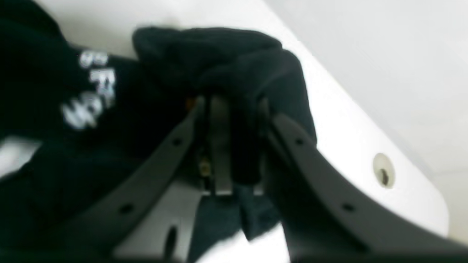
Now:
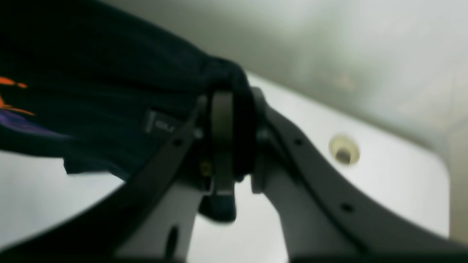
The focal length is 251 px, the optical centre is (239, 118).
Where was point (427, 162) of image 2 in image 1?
[431, 198]
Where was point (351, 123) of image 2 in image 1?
[388, 142]
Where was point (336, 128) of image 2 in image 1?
[377, 144]
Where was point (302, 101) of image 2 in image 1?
[354, 104]
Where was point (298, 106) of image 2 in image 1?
[350, 109]
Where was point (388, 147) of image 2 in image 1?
[409, 175]
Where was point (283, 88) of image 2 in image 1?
[339, 83]
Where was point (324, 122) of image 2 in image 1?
[368, 133]
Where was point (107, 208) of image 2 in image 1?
on the gripper
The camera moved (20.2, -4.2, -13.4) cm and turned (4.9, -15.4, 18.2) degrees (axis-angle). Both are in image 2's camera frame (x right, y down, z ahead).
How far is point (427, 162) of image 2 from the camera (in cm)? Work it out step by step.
Same point in image 1: (431, 198)
Lens distortion: small
Without the rotation = (431, 198) rotated by (-4.9, 15.4, -18.2) degrees = (606, 152)
Shift in x = 606 - 427 = 179 px
Pixels from centre = 606 - 239 = 367 px
Depth = (focal length * move right - pixels from centre * move ahead) / shift = (251 * 20.2 - 367 * (-13.4)) / 179 = (5070.2 - (-4917.8)) / 179 = 9988 / 179 = 55.8 cm
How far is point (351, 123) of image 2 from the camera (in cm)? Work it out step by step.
Same point in image 1: (388, 142)
Lens distortion: small
Without the rotation = (388, 142) rotated by (-4.9, 15.4, -18.2) degrees = (504, 100)
Shift in x = 504 - 351 = 153 px
Pixels from centre = 504 - 239 = 265 px
Depth = (focal length * move right - pixels from centre * move ahead) / shift = (251 * 20.2 - 265 * (-13.4)) / 153 = (5070.2 - (-3551)) / 153 = 8621.2 / 153 = 56.3 cm
